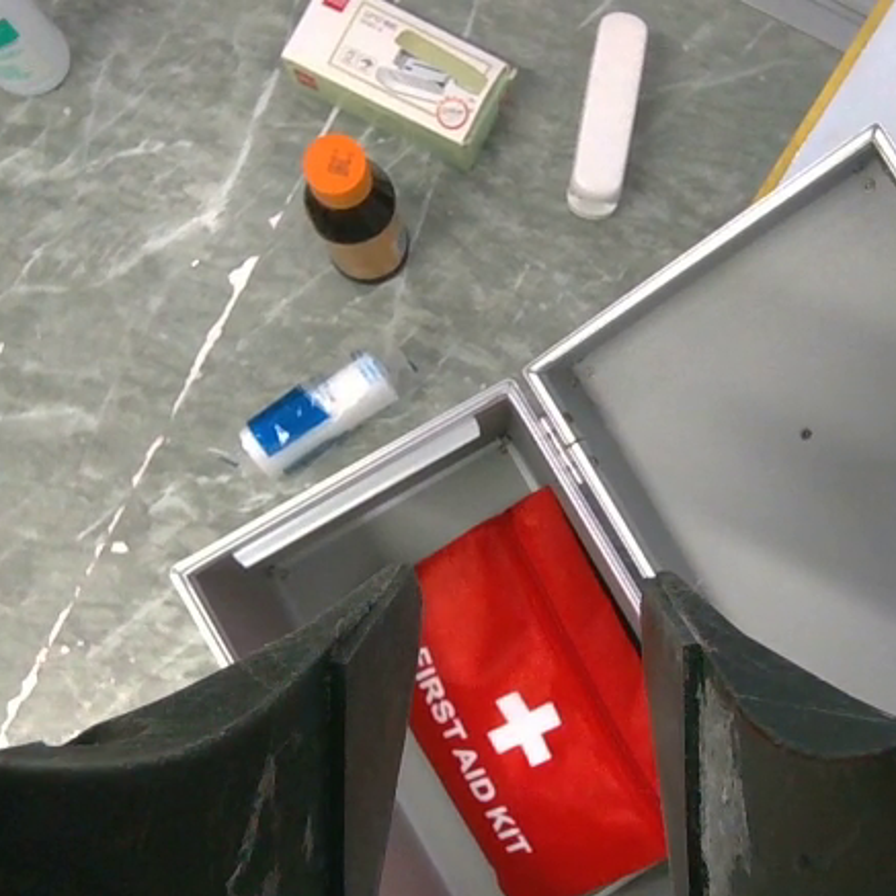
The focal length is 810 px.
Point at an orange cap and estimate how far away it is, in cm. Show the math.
Pixel: (337, 173)
Endpoints: (325, 135), (349, 207)
Size in the image = √((349 − 325)² + (207 − 135)²) = 76 px
Physical size ≈ 3.2 cm
Depth = focal length × physical size / size in the image = 810 × 3.2 / 76 = 34.1 cm
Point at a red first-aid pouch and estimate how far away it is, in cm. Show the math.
Pixel: (530, 722)
Endpoints: (448, 547), (624, 875)
Size in the image = √((624 − 448)² + (875 − 547)²) = 372 px
Physical size ≈ 18.1 cm
Depth = focal length × physical size / size in the image = 810 × 18.1 / 372 = 39.4 cm
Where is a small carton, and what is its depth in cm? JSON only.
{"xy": [374, 60], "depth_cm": 42.9}
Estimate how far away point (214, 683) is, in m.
0.088
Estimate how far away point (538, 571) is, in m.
0.383
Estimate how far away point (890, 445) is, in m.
0.316
